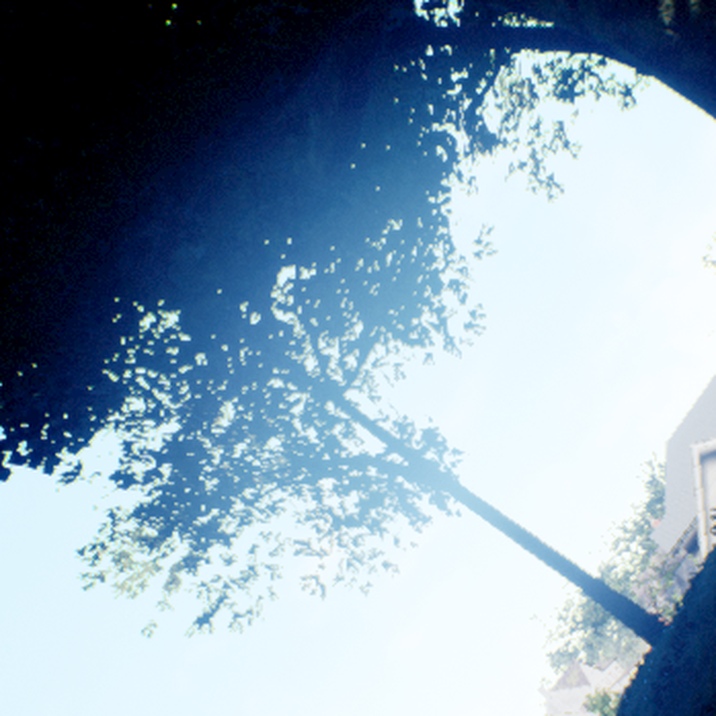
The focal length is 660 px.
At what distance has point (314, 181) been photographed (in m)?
17.4

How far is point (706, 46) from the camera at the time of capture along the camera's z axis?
818cm

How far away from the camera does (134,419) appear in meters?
21.9

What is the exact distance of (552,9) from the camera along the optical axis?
9.98 meters

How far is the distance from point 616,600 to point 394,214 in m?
12.9

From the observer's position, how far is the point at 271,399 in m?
21.2

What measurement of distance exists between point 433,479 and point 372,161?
33.2 feet

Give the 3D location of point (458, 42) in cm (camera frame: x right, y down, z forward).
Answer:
(265, -767, 1765)

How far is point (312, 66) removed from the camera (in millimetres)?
12712

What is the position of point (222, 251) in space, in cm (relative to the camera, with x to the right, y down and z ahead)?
(-336, -259, 1860)

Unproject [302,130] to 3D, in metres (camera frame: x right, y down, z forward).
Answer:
(-1.36, -6.18, 20.27)

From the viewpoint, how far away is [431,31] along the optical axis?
18.1 metres

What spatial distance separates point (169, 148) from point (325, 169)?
776 cm

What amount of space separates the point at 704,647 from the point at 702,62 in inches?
305

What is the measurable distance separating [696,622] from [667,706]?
140 centimetres

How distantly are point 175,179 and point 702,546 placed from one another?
1233 inches

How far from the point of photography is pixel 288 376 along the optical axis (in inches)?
819

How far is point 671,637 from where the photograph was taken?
33.4 feet
